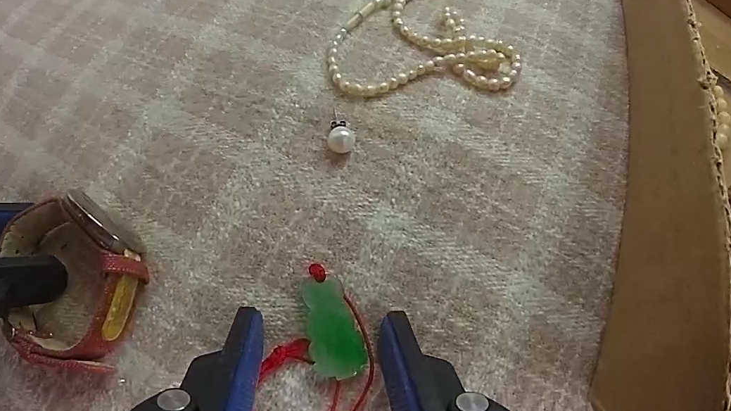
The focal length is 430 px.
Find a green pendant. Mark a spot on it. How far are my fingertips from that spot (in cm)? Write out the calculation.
Where the fingertips would meet: at (319, 325), depth ~ 12.9 cm
Green pendant: at (337, 350), depth ~ 11.7 cm
Ahead = object depth - fingertip depth = 11.7 - 12.9 = -1.2 cm
Right of the fingertips ~ 0.5 cm
Down from the fingertips ~ 0.4 cm
Total distance = sqrt(ahead**2 + right**2 + down**2) = sqrt((-1.2)**2 + 0.5**2 + 0.4**2) = 1.4 cm
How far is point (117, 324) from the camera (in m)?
0.117
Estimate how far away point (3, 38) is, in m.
0.184
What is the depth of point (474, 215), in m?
0.130
